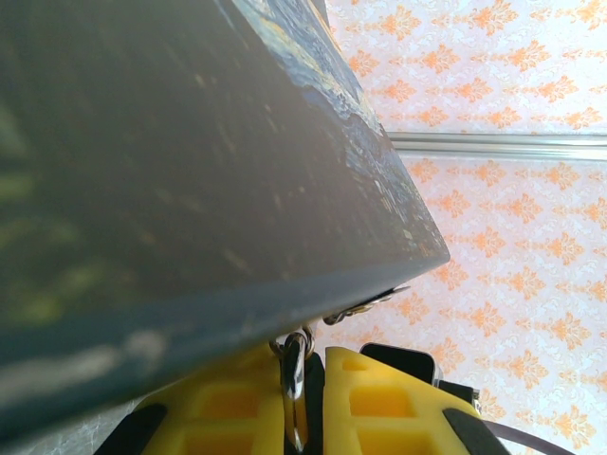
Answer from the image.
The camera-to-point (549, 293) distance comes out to 63.4 centimeters.
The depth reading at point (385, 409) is 7.2 centimeters.
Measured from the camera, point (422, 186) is 75.6 centimeters away.
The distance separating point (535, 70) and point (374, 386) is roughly 67.3 centimeters.
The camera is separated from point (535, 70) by 57.4 centimeters.
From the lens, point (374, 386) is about 7.1 centimeters away.
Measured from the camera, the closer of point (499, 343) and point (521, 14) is point (521, 14).
